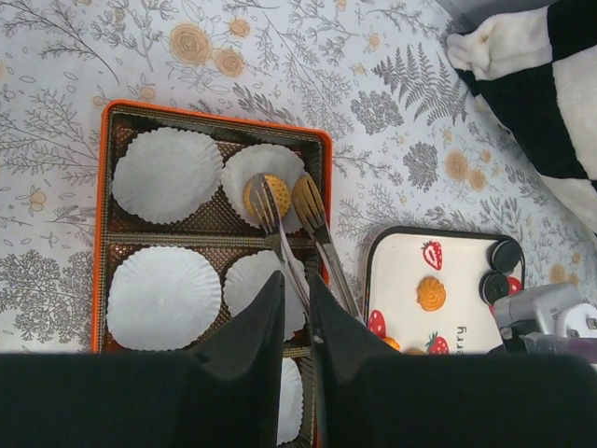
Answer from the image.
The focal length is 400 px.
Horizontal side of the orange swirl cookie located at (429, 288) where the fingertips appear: left
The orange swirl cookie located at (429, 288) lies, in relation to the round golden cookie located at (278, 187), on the right side of it in the image.
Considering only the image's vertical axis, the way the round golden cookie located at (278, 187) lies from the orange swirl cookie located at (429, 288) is up.
